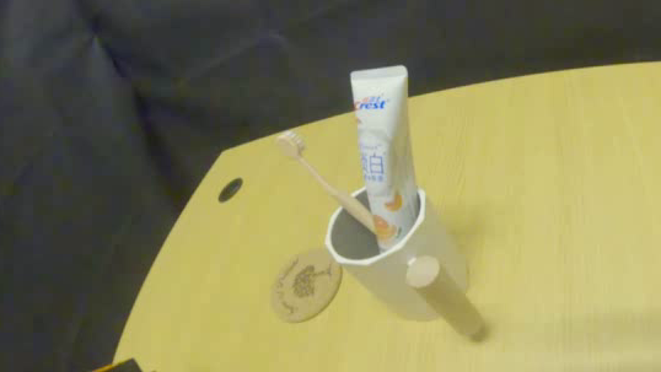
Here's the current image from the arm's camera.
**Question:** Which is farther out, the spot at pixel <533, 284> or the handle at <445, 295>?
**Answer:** The spot at pixel <533, 284>

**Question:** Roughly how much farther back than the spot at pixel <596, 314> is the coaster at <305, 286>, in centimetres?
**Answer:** 20 cm

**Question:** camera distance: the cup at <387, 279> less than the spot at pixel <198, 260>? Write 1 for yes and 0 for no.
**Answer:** 1

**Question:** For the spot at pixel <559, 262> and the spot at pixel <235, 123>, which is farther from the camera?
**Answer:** The spot at pixel <235, 123>

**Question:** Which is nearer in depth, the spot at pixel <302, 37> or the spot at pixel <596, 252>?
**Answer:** The spot at pixel <596, 252>

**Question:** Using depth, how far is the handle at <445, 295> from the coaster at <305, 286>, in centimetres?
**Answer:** 23 cm

